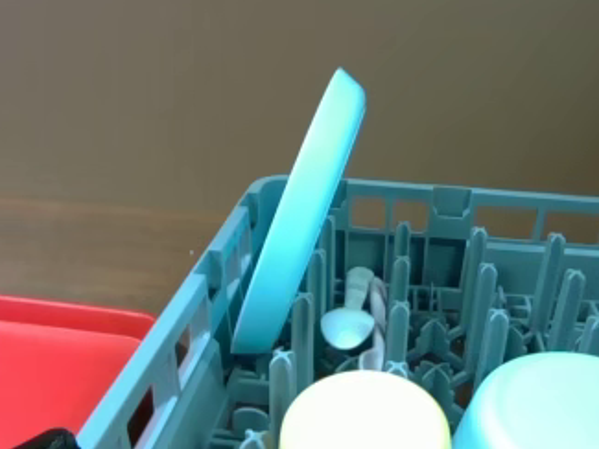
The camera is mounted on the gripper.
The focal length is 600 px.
How much more remote from the camera is point (575, 116) than the plate at pixel (301, 214)? Looks like 25.9 cm.
What's the distance from my viewpoint to the white spoon at pixel (345, 326)? Somewhere near 36.1 cm.
Compute the depth of point (82, 337) in camera coordinates. Maybe 45.3 cm.
Find the distance between point (364, 321) and the camera. About 36.6 cm.
Depth order question: does point (459, 405) come after point (159, 129) going away from the camera? True or false? False.
Say whether point (174, 207) sits closer to the lens than point (494, 148) does. True or false? False.
